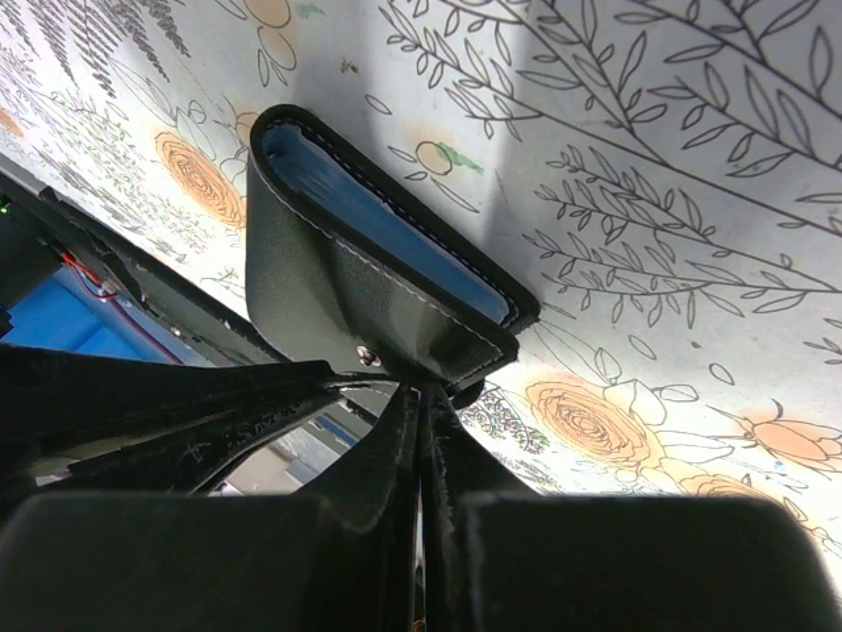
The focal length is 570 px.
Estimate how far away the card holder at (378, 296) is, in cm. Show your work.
True size ≈ 7.0 cm
Edges: (248, 193), (480, 381)
Apparent size = sqrt((480 - 248)^2 + (381 - 193)^2) = 299 px
Depth = focal length * true size / apparent size = 570 * 7.0 / 299 = 13.3 cm
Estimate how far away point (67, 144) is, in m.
0.253
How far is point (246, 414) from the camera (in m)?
0.131
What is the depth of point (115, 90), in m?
0.177
